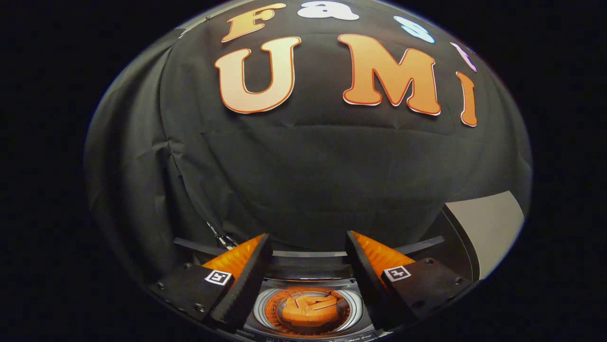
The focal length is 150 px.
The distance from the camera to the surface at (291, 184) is 58cm.
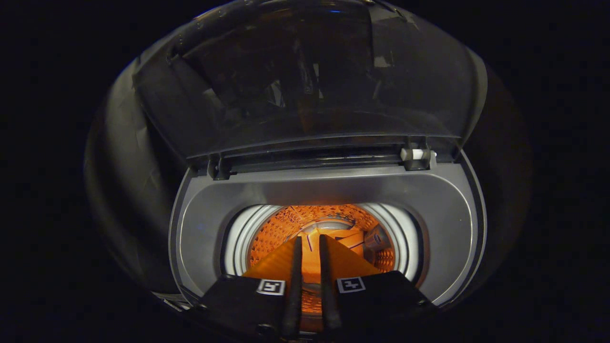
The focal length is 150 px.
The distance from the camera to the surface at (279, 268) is 8cm.
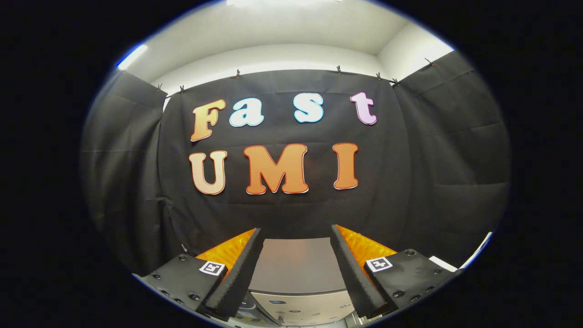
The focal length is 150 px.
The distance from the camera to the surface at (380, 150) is 84cm.
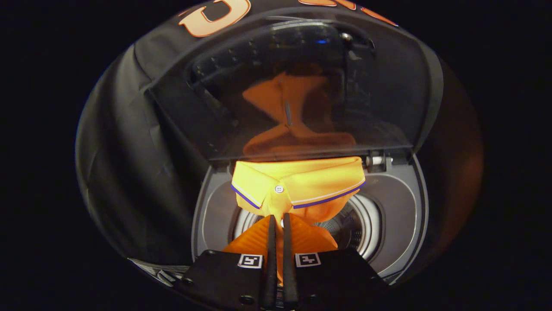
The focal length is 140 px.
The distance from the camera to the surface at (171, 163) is 47cm.
